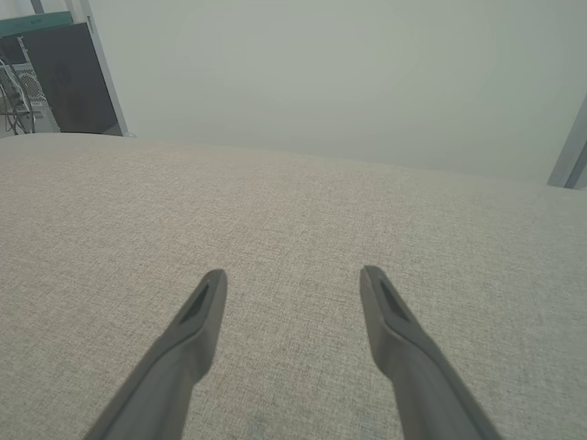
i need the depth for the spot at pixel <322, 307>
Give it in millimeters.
189 millimetres
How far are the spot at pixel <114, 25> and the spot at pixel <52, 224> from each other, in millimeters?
678 millimetres
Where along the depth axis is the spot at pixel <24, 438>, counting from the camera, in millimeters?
137 millimetres
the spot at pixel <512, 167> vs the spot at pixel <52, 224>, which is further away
the spot at pixel <512, 167>
